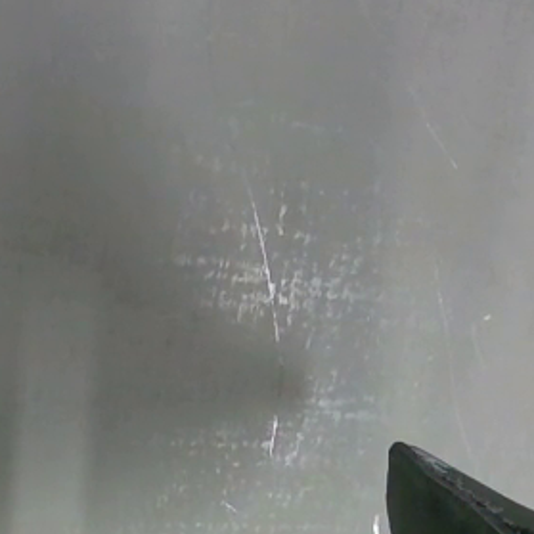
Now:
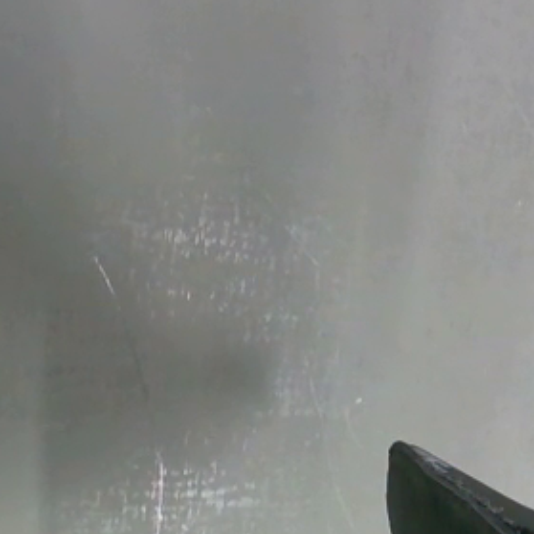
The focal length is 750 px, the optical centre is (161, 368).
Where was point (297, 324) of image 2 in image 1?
[430, 229]
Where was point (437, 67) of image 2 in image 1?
out of view
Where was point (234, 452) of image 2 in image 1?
[355, 361]
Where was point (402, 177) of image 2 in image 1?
out of view
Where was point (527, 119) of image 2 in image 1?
out of view
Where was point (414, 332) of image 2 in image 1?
out of view
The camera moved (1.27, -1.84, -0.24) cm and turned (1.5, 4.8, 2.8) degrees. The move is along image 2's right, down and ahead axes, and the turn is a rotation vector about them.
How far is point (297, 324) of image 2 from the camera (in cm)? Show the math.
Same point in image 1: (430, 229)
Lens distortion: small
Without the rotation = (430, 229) rotated by (-1.5, -4.8, -2.8) degrees = (354, 241)
Shift in y = 241 - 324 = -83 px
Pixels from centre = 241 - 368 = -127 px
Depth = (focal length · move down - pixels from centre · move ahead) / shift = (750 · (-1.84) - (-127) · (-0.24)) / (-83) = (-1380 - 30.48) / (-83) = -1410.48 / (-83) = 17.0 cm
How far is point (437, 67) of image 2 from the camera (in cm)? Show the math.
Same point in image 1: out of view, so can't triangulate
Depth ≈ 16.5 cm
